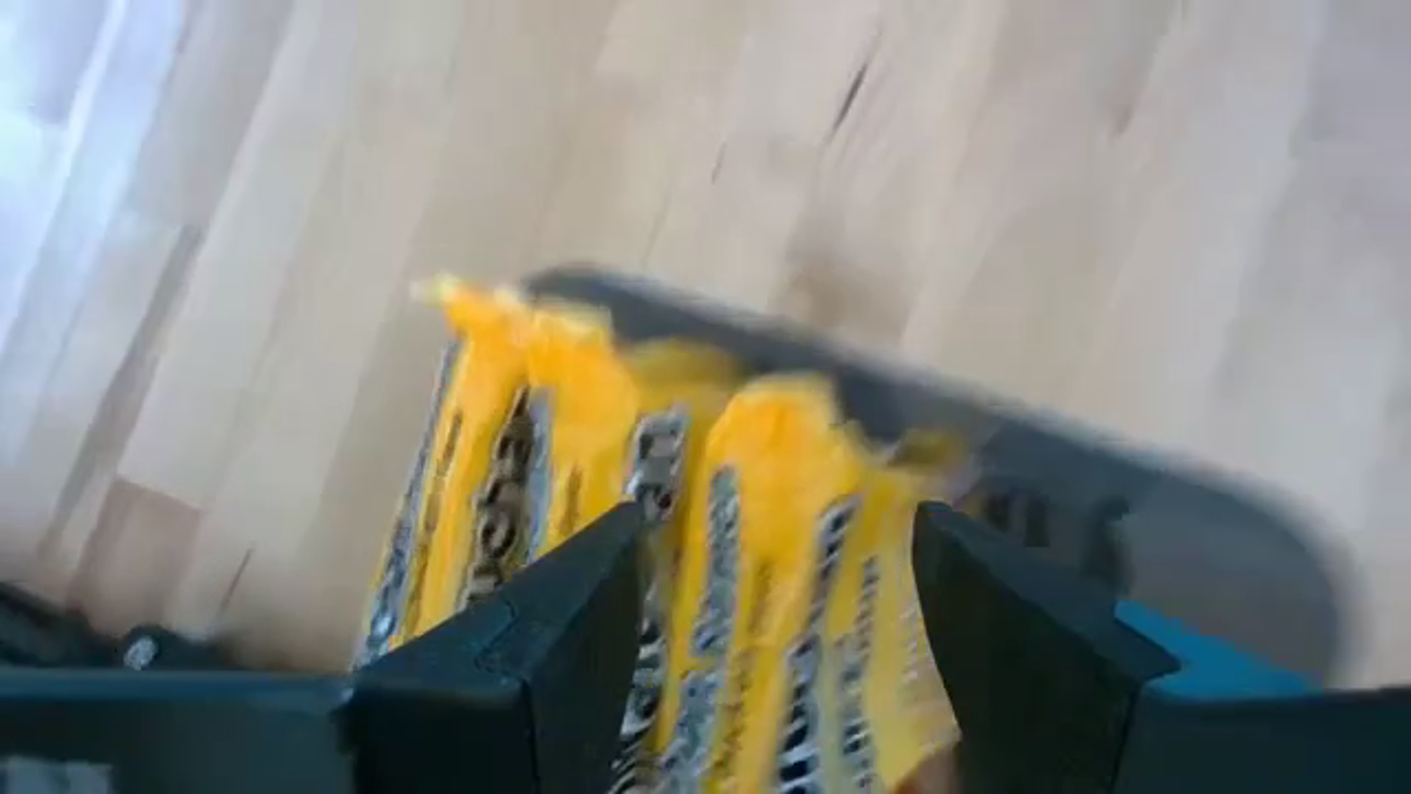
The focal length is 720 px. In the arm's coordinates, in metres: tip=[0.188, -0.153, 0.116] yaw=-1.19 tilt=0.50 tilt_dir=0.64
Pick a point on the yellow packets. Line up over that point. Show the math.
Yellow packets: pixel (770, 561)
Going straight down, the gripper lands at: (785, 523)
Gap right in the picture ≈ -0.003 m
Gap up in the picture ≈ -0.007 m
Picture right, in the arm's axes = (cos(yaw), sin(yaw)) = (cos(-1.19), sin(-1.19)) = (0.372, -0.928)
Picture up, in the arm's axes = (-sin(yaw), cos(yaw)) = (0.928, 0.372)
Move = gap right * picture right + gap up * picture up = -0.003 * (0.372, -0.928) + (-0.007) * (0.928, 0.372) = (-0.008, 0.000) m
Goal = tip + move = (0.188, -0.153) + (-0.008, 0.000) = (0.180, -0.153) m
Length of the move = sqrt((-0.008)^2 + 0.000^2) = 0.008 m
Lined up before moving (within 0.02 m)? 0.008 < 0.02, so yes
